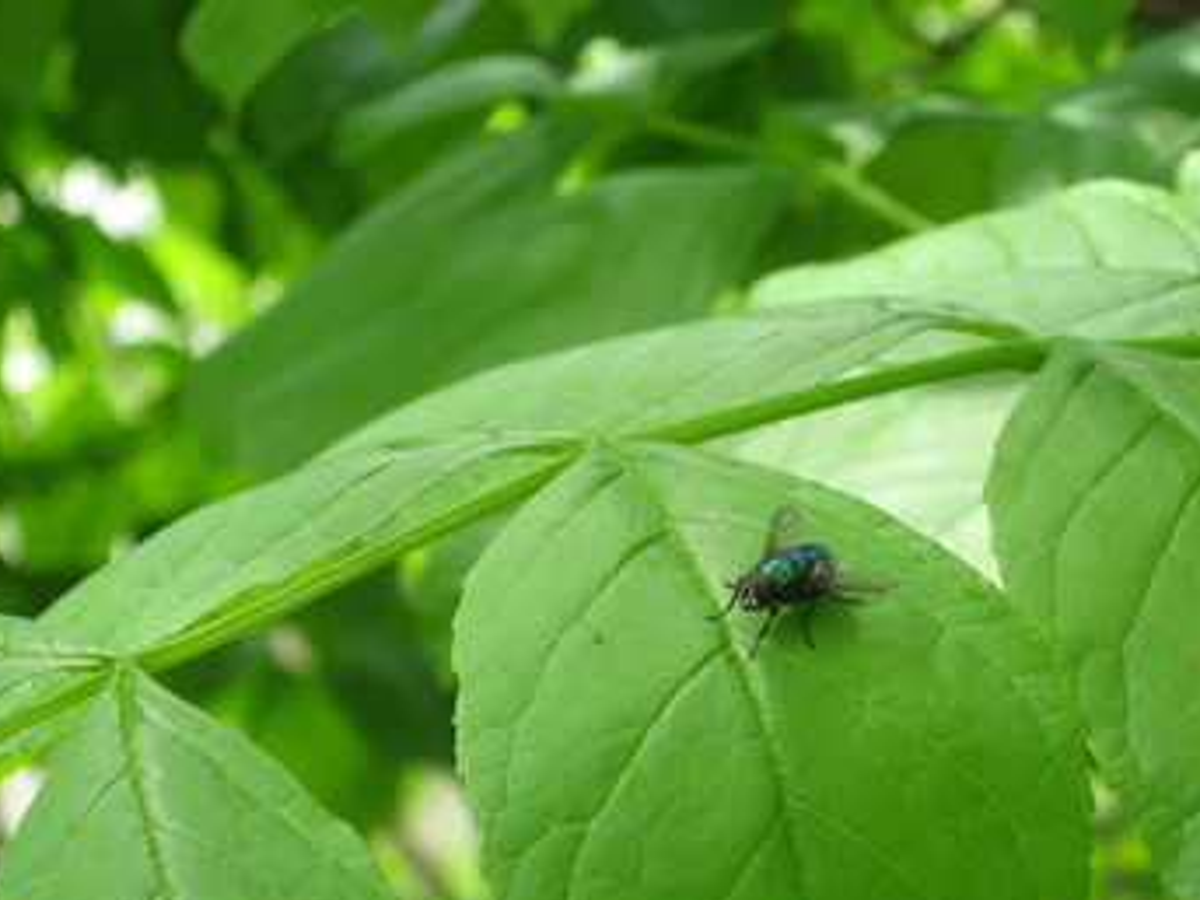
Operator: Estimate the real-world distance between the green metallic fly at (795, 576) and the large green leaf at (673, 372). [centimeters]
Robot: approx. 3.0 cm
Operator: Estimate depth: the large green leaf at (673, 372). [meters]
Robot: approx. 0.183 m
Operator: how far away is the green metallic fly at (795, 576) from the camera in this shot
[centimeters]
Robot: approx. 15.7 cm
